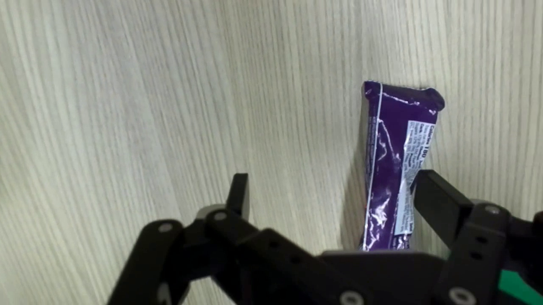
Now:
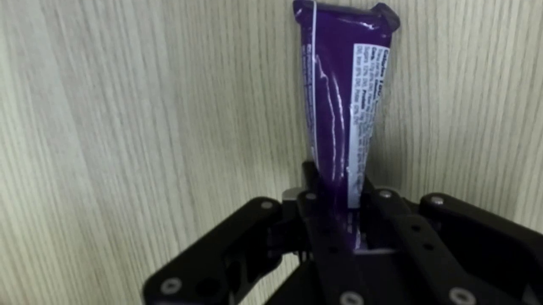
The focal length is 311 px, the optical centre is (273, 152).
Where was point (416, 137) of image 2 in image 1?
hidden
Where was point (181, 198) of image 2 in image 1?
hidden
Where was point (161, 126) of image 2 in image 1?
hidden
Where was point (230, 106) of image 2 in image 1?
[285, 166]
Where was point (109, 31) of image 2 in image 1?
[197, 122]
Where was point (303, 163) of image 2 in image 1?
moved
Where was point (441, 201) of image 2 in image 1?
on the gripper
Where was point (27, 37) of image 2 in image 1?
[140, 131]
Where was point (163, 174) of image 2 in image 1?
hidden
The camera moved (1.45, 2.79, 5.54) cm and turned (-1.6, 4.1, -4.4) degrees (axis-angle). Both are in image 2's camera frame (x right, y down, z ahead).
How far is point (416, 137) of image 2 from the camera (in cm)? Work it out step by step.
In image 1: hidden, so can't triangulate
Estimated depth ≈ 16.8 cm
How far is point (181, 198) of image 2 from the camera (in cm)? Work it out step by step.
In image 1: hidden, so can't triangulate
Estimated depth ≈ 17.6 cm
